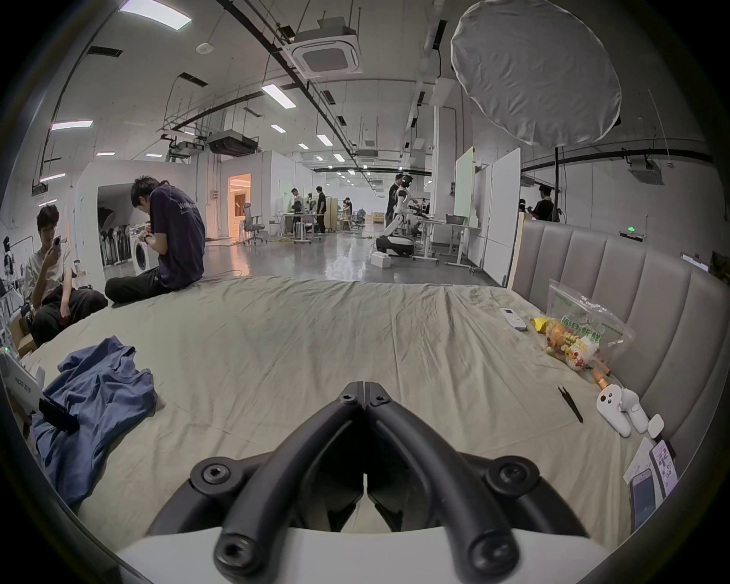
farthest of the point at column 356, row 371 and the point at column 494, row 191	The point at column 494, row 191.
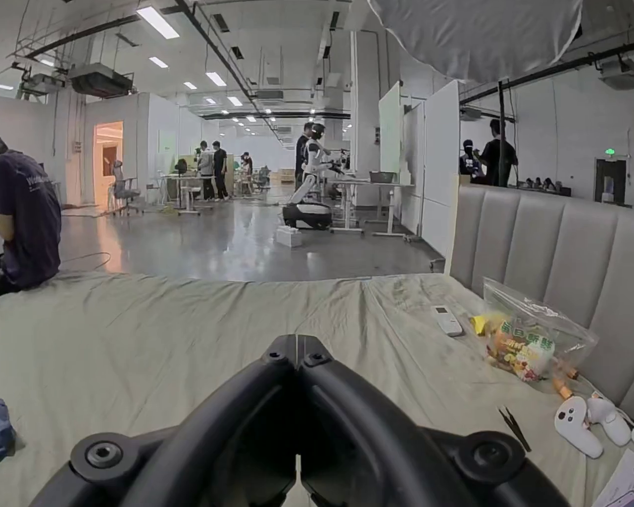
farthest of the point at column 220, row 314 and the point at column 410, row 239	The point at column 410, row 239.
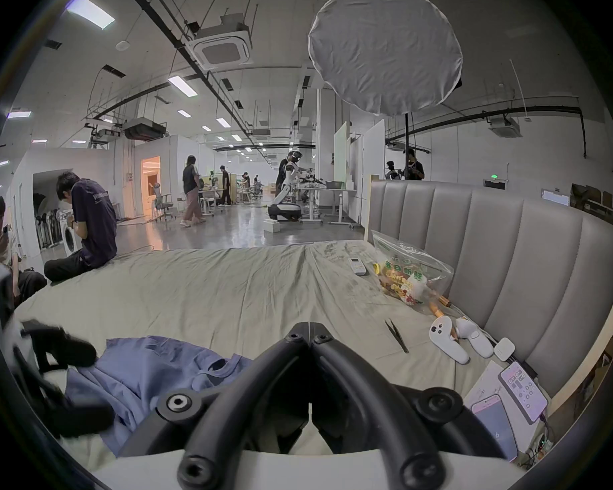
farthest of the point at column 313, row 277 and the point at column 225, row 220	The point at column 225, row 220.
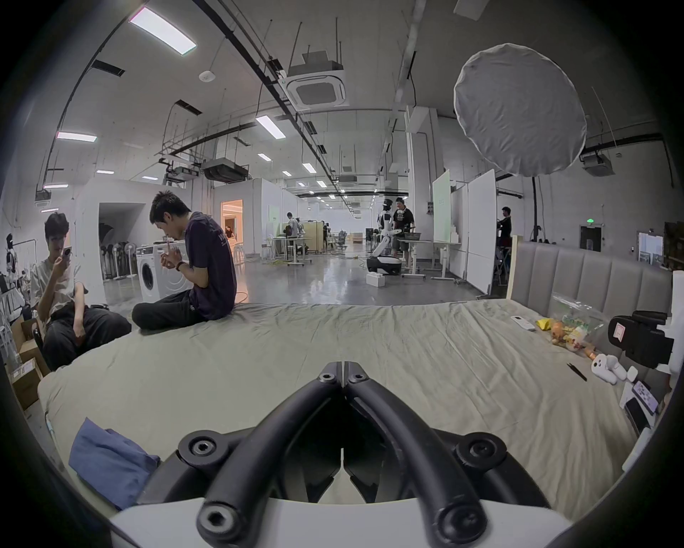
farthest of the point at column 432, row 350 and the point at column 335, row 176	The point at column 335, row 176.
